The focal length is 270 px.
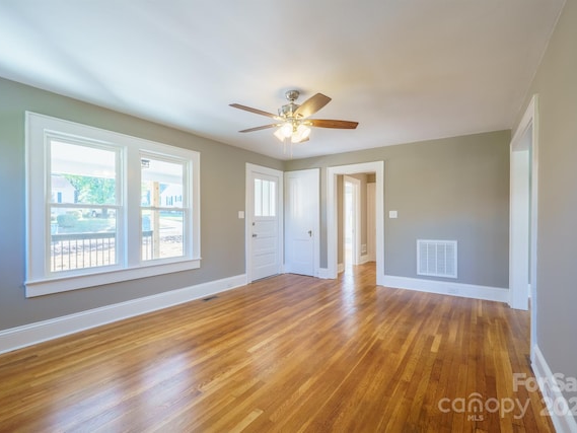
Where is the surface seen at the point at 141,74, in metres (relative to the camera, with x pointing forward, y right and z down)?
(2.44, -1.32, -1.28)

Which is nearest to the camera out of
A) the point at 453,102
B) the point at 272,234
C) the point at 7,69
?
the point at 7,69

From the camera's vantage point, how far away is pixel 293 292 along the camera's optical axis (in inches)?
177

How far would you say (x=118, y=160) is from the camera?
3371 millimetres

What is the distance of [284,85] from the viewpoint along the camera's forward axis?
2.58m

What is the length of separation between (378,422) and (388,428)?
66 millimetres

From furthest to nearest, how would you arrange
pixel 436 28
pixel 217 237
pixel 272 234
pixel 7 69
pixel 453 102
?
pixel 272 234 > pixel 217 237 > pixel 453 102 > pixel 7 69 > pixel 436 28

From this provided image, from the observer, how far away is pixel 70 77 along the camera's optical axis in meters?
2.50

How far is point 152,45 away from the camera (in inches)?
79.6

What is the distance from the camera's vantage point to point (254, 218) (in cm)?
527

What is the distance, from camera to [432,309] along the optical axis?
11.8 ft

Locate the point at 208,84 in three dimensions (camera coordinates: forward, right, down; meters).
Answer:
(2.60, -0.77, -1.27)

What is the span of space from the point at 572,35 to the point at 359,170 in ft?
12.2

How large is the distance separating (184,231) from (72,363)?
6.83 ft

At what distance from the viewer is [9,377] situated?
214 centimetres

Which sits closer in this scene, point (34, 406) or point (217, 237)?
point (34, 406)

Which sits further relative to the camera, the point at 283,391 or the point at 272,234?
the point at 272,234

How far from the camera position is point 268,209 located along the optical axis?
18.6 feet

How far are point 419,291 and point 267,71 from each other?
4.05m

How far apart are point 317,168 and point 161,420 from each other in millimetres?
4720

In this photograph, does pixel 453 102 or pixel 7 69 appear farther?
pixel 453 102

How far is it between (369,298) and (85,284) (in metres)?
3.71

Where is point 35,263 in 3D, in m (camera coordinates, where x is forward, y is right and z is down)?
(2.70, -2.50, 0.46)
